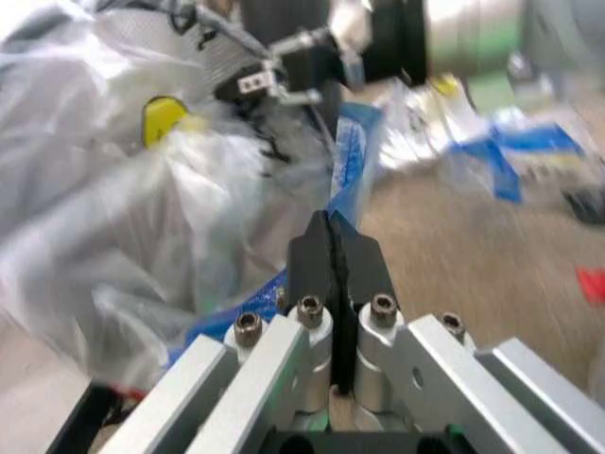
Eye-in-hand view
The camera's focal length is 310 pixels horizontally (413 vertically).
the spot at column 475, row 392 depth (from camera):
6.1 centimeters
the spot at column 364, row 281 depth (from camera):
10.0 centimeters
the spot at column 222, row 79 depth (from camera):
28.3 centimeters
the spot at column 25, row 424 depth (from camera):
38.2 centimeters
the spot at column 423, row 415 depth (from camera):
7.3 centimeters
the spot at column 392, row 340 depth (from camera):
8.2 centimeters
